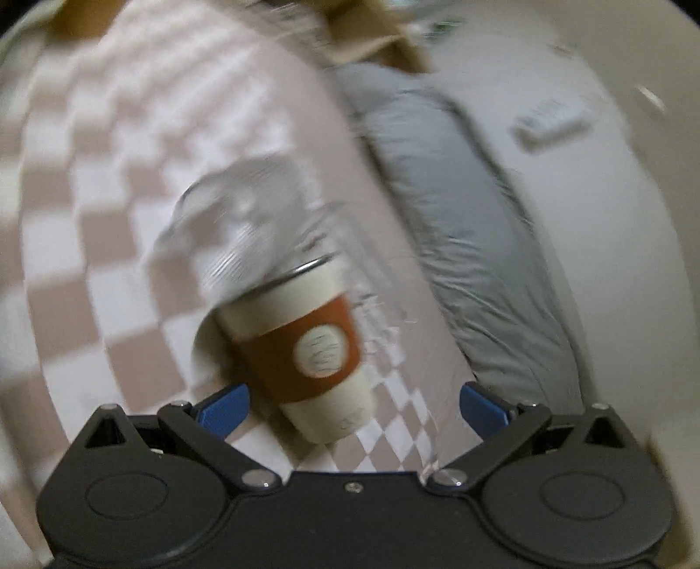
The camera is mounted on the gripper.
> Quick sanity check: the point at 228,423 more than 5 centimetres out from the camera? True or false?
true
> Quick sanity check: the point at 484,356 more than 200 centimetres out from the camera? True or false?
false
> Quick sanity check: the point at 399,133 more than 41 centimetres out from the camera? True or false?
true
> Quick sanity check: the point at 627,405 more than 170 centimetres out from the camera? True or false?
false
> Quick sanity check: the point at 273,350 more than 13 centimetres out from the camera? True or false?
true
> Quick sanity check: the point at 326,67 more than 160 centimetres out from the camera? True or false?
false
